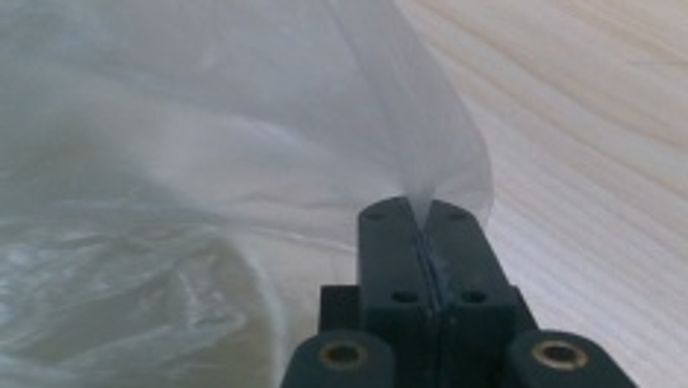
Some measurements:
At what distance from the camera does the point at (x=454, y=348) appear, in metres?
0.08
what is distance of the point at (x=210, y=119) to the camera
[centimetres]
22
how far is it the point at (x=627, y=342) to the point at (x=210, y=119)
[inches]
6
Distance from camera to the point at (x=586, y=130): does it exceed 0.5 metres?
No.
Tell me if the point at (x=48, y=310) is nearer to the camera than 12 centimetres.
No.
